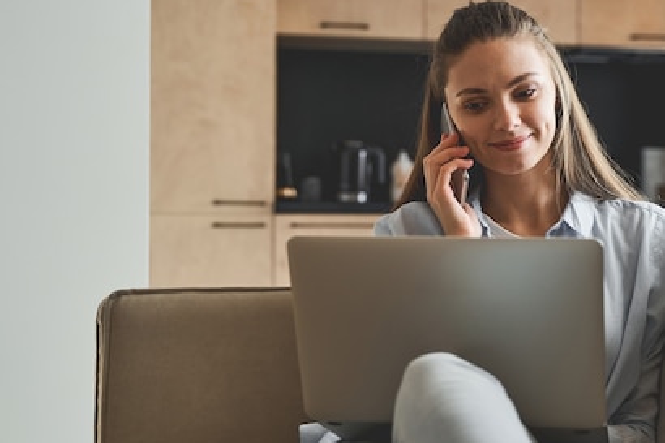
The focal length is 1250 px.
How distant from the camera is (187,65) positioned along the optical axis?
4411mm

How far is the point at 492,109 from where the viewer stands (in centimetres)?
186

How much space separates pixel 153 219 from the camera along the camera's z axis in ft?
14.4

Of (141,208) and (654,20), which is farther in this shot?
(654,20)

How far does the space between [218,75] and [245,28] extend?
20 cm

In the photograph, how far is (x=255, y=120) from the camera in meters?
4.43

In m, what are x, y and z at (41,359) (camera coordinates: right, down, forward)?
(-0.60, 0.28, 2.59)

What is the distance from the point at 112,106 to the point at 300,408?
1.01m

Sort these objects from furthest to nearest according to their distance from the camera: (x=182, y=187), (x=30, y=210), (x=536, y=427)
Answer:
(x=182, y=187)
(x=30, y=210)
(x=536, y=427)

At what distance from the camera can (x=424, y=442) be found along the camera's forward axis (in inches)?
46.1

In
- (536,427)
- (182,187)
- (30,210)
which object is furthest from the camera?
(182,187)

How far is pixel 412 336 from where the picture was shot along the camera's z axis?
1.36m

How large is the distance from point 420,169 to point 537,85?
0.82ft

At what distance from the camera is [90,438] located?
8.59ft

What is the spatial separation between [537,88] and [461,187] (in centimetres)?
19

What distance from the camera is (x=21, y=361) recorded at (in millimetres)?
2582

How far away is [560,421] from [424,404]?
225 mm

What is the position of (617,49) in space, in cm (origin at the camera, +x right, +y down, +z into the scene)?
(111, -67, 482)

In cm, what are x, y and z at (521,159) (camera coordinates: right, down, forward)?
(28, -9, 185)

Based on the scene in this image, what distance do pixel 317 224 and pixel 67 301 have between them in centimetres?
197

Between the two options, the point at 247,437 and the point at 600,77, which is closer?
the point at 247,437

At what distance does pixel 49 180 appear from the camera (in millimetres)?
2565

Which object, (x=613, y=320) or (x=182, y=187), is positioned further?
(x=182, y=187)
